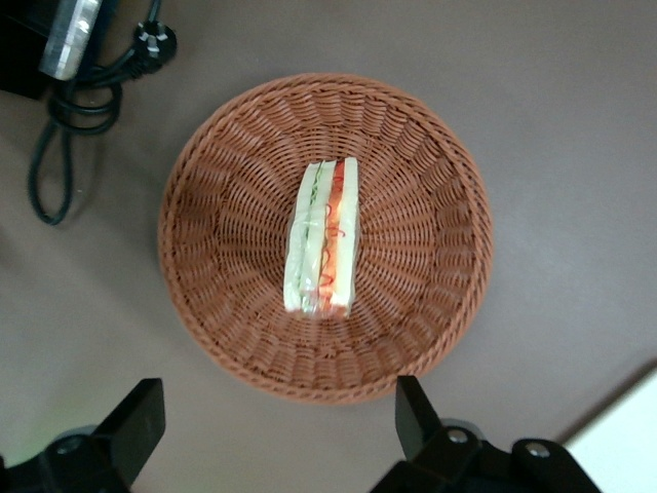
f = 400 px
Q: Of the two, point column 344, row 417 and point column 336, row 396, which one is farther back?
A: point column 344, row 417
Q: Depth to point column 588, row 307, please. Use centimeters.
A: 39.5
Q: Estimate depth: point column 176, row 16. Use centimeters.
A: 37.5
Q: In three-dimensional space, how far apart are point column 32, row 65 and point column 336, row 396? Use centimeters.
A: 40.3
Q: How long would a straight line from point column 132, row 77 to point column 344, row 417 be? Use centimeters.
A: 40.7
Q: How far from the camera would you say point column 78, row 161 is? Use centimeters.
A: 40.4
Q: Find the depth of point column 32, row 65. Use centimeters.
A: 35.2
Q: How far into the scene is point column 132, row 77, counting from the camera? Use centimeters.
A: 38.2
